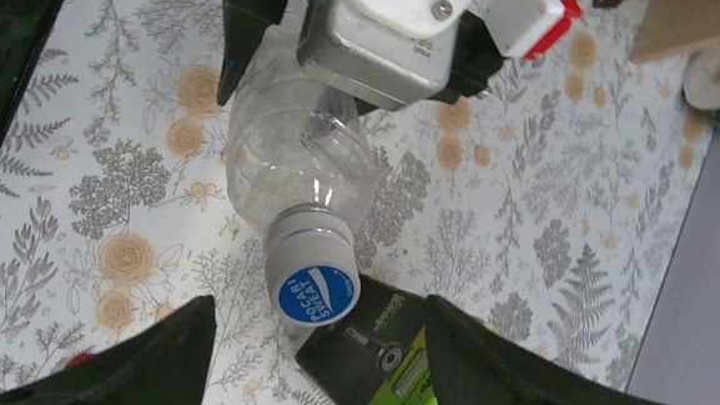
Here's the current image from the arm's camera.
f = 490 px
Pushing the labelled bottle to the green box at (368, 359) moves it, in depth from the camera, farther
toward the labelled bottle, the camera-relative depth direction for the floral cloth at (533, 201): closer
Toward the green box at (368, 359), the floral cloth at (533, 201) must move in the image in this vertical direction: down.
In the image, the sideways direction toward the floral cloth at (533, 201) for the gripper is right.
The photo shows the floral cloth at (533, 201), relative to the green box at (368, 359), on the right.
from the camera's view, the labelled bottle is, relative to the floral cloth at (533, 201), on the left.
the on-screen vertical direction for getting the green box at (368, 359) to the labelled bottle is up
